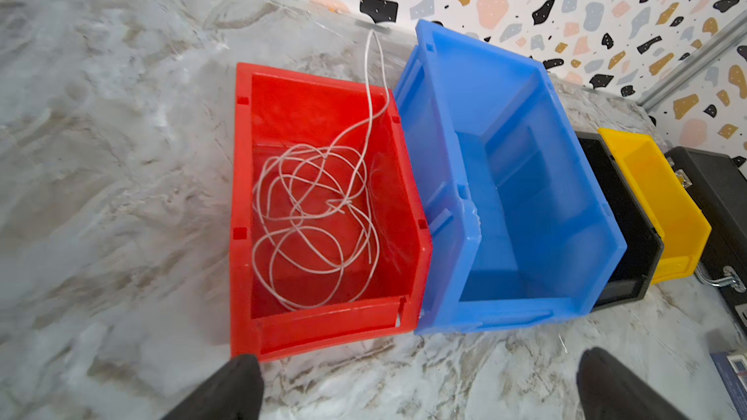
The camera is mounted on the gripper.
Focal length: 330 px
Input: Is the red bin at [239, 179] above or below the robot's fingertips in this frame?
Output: above
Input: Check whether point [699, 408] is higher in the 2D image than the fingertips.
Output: no
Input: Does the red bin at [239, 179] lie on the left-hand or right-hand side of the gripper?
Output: left
